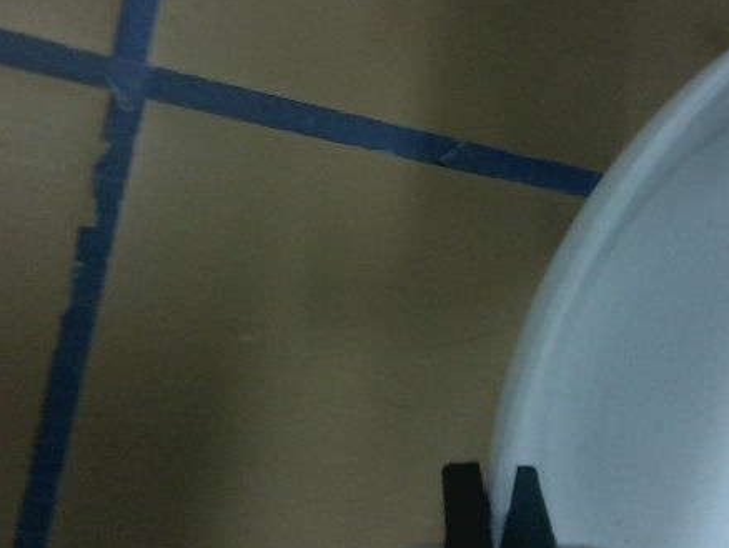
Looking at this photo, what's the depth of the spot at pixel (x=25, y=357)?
Around 24.2 cm.

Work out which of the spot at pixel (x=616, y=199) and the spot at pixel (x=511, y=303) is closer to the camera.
The spot at pixel (x=616, y=199).

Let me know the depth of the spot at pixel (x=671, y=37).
Around 25.7 cm.

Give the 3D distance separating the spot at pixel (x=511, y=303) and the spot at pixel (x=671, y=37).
Around 10.8 cm.

